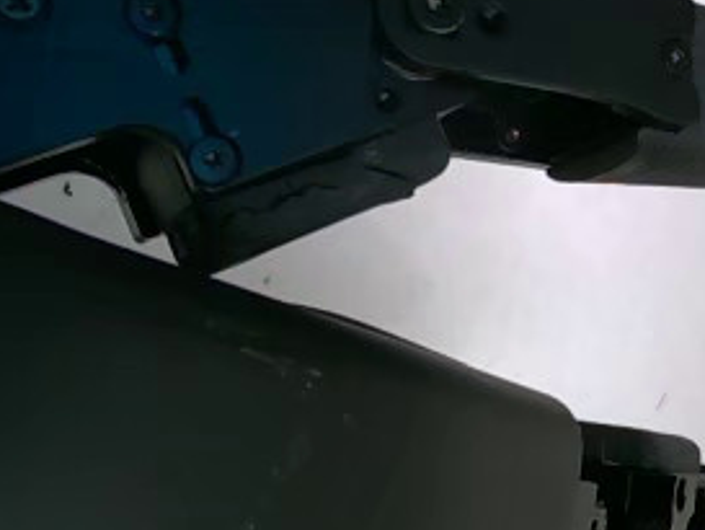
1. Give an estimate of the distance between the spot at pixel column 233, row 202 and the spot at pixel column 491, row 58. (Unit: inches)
1 in
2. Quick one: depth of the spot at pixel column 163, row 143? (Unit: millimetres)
78 mm
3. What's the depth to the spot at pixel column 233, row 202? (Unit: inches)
3 in
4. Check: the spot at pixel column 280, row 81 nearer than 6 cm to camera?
nope
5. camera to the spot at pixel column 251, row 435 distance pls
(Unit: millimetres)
72 mm
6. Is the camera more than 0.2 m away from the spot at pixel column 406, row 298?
yep
